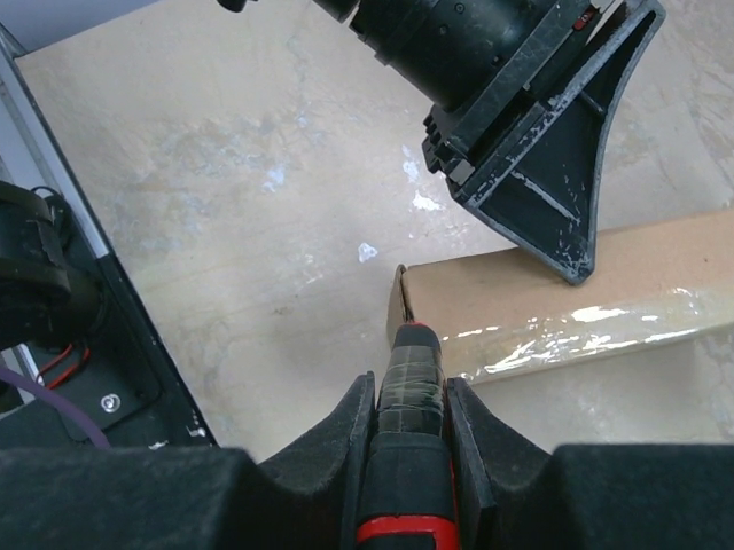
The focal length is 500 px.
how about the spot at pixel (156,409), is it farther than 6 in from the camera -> Yes
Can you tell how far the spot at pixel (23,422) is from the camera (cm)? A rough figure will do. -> From where the picture was taken, the spot at pixel (23,422) is about 39 cm away.
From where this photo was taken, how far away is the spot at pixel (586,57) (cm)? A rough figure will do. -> The spot at pixel (586,57) appears at a camera distance of 18 cm.
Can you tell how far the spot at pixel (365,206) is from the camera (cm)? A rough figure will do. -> The spot at pixel (365,206) lies at roughly 45 cm from the camera.
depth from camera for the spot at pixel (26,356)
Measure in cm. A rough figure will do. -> The spot at pixel (26,356) has a depth from the camera of 40 cm.
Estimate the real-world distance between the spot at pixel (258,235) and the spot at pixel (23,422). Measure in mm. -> A straight line from the spot at pixel (258,235) to the spot at pixel (23,422) would be 221 mm long.
